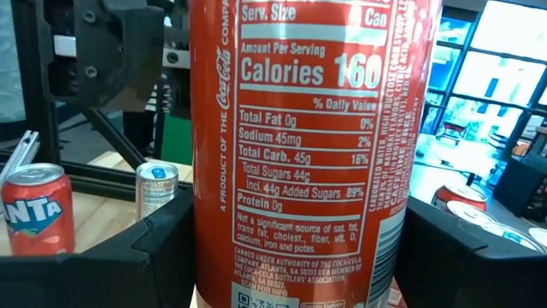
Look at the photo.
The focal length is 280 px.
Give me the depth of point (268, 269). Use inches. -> Roughly 2.6 inches from the viewpoint.
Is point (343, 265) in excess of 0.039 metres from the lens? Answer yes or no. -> yes
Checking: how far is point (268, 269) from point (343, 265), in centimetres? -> Roughly 1.8 centimetres.
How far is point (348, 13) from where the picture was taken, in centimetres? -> I'd say 5.4 centimetres.
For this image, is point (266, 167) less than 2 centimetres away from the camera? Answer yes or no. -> no
